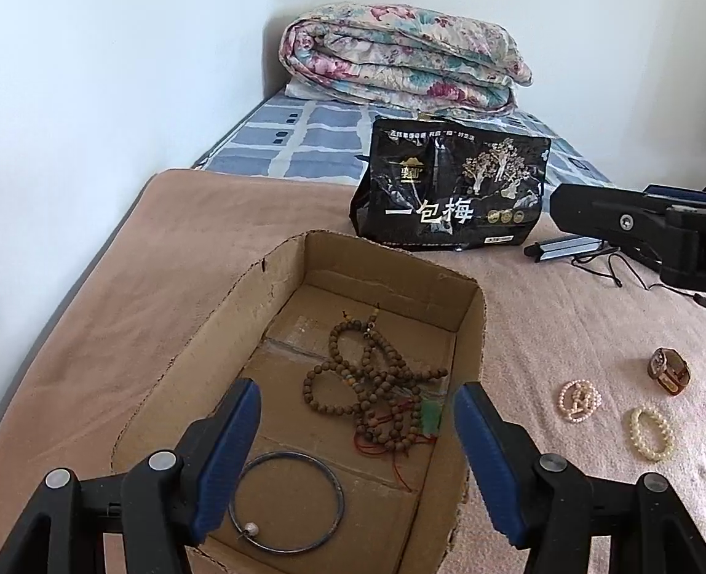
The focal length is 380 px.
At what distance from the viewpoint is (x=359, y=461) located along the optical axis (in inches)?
9.11

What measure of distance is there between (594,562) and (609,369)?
0.205 metres

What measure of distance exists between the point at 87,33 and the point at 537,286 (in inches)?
22.73

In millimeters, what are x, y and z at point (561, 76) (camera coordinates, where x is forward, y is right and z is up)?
(1277, 906, 916)

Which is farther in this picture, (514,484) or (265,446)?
(265,446)

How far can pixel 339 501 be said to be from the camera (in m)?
0.207

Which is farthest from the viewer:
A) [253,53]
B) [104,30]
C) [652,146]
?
[652,146]

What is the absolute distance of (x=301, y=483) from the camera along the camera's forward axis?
0.704 ft

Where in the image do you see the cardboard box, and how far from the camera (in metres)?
[291, 424], 0.248 metres

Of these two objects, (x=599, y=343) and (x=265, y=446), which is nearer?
(x=265, y=446)

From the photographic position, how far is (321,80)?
94.9 cm

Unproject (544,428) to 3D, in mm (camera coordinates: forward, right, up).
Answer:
(265, 156, -115)

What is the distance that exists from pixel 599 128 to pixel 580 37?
1.492ft

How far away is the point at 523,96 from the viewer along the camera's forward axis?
1.363 meters

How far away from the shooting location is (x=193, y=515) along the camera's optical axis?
6.1 cm

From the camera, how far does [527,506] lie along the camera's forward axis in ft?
0.207

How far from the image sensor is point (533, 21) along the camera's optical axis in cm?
113.9

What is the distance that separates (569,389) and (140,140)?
0.579 meters
